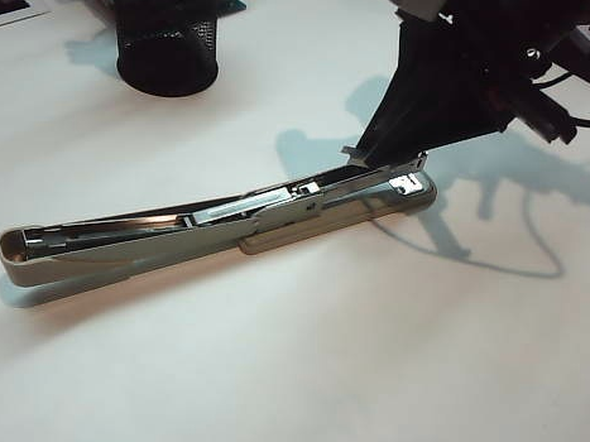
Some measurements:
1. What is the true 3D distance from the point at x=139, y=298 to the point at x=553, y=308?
about 0.268 m
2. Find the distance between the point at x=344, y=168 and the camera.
about 0.401 m
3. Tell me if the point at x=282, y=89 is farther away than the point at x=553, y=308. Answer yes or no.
yes
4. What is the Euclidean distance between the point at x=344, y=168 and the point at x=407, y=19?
about 0.104 m
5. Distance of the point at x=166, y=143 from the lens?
about 0.438 m
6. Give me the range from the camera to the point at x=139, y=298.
about 0.341 m
